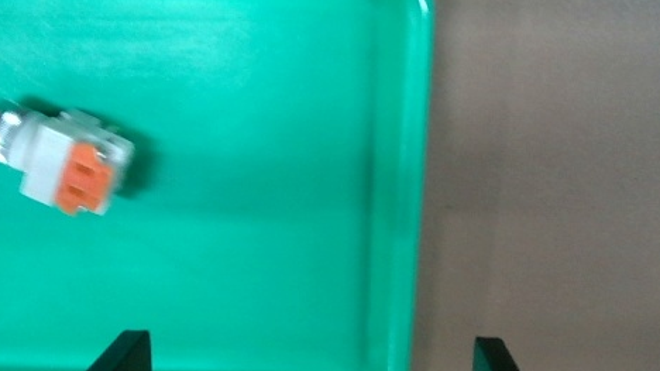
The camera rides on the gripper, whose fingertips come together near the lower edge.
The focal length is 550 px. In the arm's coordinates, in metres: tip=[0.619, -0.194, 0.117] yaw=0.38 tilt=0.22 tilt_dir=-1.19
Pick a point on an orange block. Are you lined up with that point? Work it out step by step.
Orange block: at (54, 155)
Going straight down, the gripper lands at: (326, 212)
Offset right in the picture ~ -0.116 m
Offset up in the picture ~ 0.042 m
Picture right, in the arm's axes = (cos(yaw), sin(yaw)) = (cos(0.38), sin(0.38)) = (0.929, 0.371)
Picture up, in the arm's axes = (-sin(yaw), cos(yaw)) = (-0.371, 0.929)
Move = offset right * picture right + offset up * picture up = -0.116 * (0.929, 0.371) + 0.042 * (-0.371, 0.929) = (-0.123, -0.004) m
New position = tip + move = (0.619, -0.194) + (-0.123, -0.004) = (0.496, -0.198) m
Distance to move = sqrt((-0.123)**2 + (-0.004)**2) = 0.123 m
Lined up (within 0.02 m)? 0.123 >= 0.02, so no
